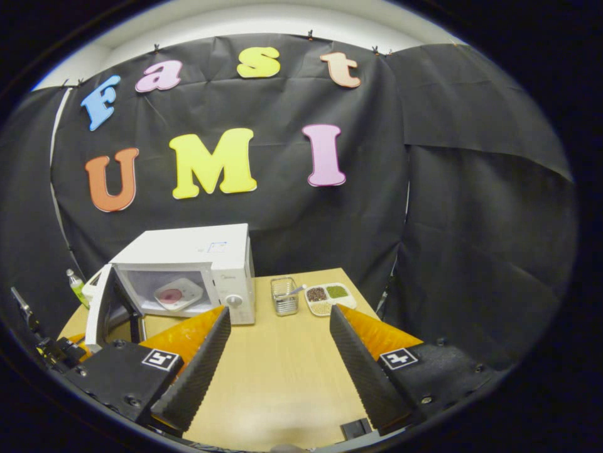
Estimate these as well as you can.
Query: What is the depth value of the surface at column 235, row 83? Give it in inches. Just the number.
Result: 24.0
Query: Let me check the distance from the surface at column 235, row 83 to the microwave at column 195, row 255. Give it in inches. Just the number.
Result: 31.1
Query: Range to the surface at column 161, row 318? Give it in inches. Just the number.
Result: 18.9
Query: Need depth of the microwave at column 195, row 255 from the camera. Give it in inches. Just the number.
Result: 18.5
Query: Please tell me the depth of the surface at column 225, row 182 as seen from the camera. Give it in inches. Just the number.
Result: 29.4
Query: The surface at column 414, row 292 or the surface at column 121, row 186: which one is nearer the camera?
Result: surface at column 121, row 186
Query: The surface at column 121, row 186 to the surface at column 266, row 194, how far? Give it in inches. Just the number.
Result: 25.3
